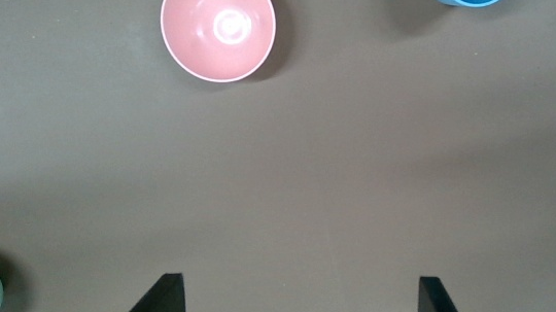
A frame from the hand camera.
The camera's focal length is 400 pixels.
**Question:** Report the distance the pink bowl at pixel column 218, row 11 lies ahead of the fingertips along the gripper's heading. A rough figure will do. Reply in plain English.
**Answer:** Roughly 360 mm ahead of the tips.

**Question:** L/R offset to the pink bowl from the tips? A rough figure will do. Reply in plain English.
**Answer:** 128 mm to the left to line up with the pink bowl.

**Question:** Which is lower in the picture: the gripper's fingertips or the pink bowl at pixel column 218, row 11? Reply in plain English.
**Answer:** In the picture, the gripper's fingertips appear lower than the pink bowl at pixel column 218, row 11.

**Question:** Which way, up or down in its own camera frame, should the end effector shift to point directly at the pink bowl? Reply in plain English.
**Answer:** I'd say up.

